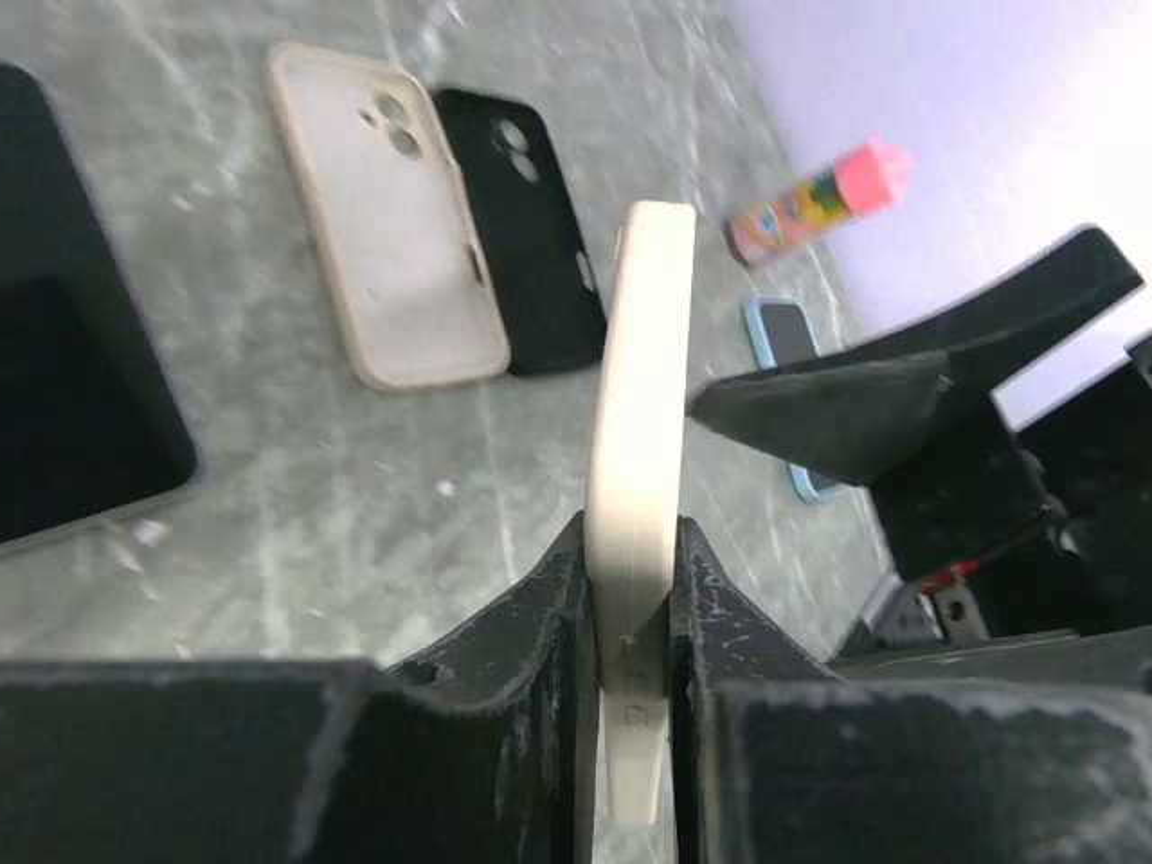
The segment joining the phone @ (774, 315) and the beige case @ (387, 207) has a length of 12.1 inches.
In the real world, the longest dimension of the beige case @ (387, 207) is about 6.1 inches.
The physical length of the black case @ (521, 207) comes to roughly 6.1 inches.
